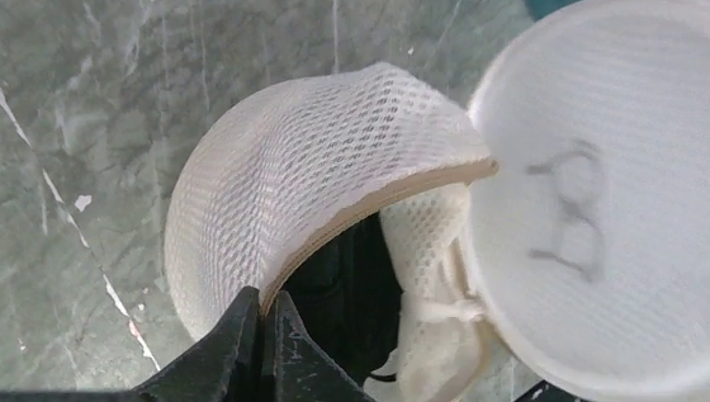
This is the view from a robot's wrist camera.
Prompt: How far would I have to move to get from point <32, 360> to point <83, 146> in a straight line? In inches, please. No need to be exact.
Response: about 4 in

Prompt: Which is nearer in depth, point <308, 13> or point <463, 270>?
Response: point <463, 270>

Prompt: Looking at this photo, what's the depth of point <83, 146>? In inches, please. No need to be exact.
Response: about 10 in

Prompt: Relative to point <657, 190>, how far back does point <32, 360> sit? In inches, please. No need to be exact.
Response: about 2 in

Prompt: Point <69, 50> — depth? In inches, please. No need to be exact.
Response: about 10 in

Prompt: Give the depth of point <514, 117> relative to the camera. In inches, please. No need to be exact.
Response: about 8 in

